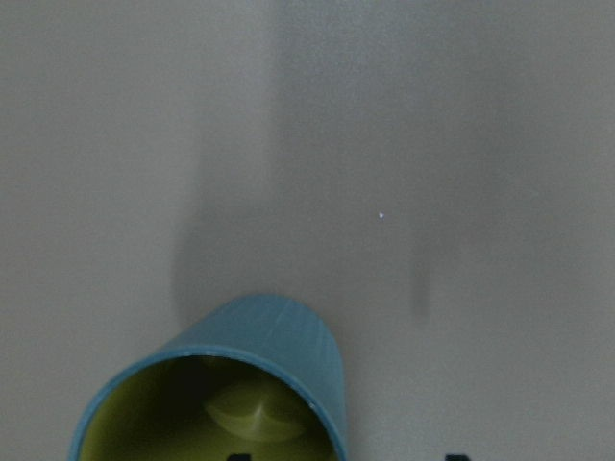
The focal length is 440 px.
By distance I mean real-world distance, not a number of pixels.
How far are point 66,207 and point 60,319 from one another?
0.188 ft

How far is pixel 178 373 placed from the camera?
212 mm

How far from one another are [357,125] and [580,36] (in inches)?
4.23

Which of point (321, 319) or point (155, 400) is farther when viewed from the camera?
point (321, 319)

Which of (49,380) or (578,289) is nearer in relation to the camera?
(578,289)

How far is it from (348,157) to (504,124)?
7.3 centimetres

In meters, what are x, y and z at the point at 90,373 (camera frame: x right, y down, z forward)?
(-0.112, 0.074, 0.227)

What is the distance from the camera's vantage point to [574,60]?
201mm

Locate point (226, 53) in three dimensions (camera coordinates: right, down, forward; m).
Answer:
(-0.040, -0.085, 0.214)

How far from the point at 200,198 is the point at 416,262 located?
0.11m

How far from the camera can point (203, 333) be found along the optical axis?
0.500 ft

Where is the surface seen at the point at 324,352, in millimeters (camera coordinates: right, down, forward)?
(6, 51, 181)

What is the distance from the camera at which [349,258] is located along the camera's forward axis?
0.21 metres

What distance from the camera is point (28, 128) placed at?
0.734ft

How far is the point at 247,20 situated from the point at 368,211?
0.11m

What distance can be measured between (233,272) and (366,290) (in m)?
0.07

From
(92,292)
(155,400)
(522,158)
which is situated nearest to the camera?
(155,400)

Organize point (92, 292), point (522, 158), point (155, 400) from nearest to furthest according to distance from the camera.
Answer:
point (155, 400), point (522, 158), point (92, 292)

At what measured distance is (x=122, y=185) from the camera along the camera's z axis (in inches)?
8.71

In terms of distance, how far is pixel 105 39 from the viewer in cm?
21.8

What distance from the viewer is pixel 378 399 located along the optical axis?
21.6cm

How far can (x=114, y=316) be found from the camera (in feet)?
0.74

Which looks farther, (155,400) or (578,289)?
(578,289)
